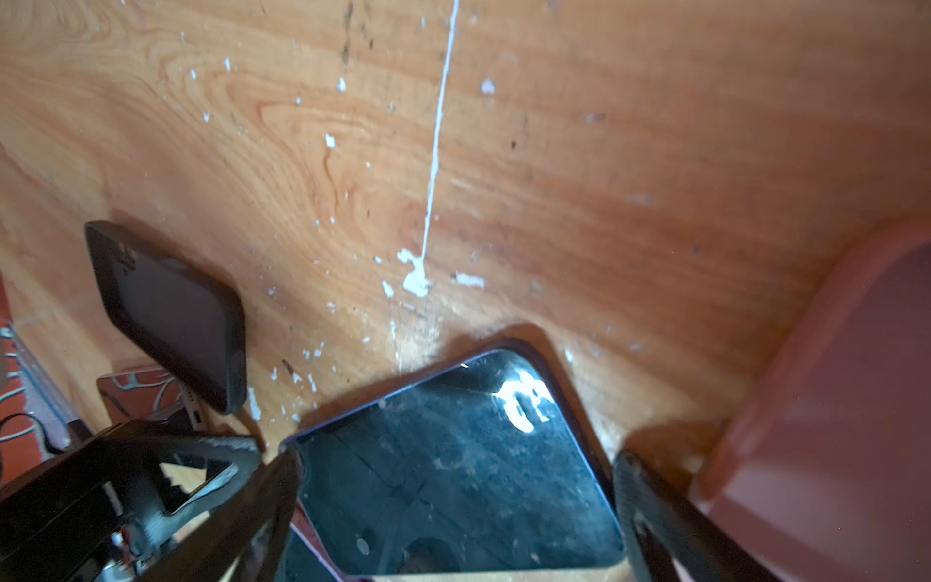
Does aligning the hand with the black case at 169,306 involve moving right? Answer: No.
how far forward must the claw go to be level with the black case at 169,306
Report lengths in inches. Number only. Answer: 4.5
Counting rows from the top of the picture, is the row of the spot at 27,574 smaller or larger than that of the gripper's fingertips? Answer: Larger.
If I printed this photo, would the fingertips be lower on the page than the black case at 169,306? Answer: Yes.
